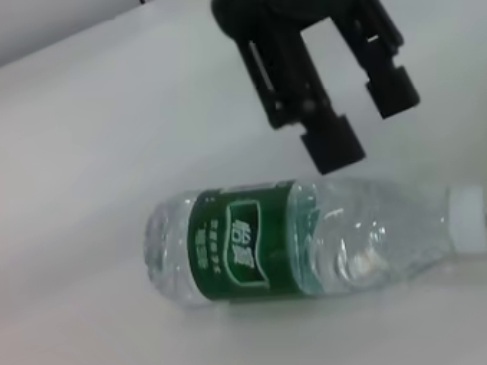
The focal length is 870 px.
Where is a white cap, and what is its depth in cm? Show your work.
Pixel: (470, 222)
Edge pixels: (471, 186), (471, 253)
Apparent span = 253 − 186 = 67 px
Physical span ≈ 3.3 cm
Depth = focal length × physical span / apparent span = 870 × 3.3 / 67 = 42.9 cm
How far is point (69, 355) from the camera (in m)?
0.469
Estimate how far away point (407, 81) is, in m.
0.441
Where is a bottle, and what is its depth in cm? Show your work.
Pixel: (313, 239)
Edge pixels: (314, 181), (323, 295)
Apparent span = √((323 − 314)² + (295 − 181)²) = 114 px
Physical span ≈ 5.8 cm
Depth = focal length × physical span / apparent span = 870 × 5.8 / 114 = 44.3 cm
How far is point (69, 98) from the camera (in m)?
0.727
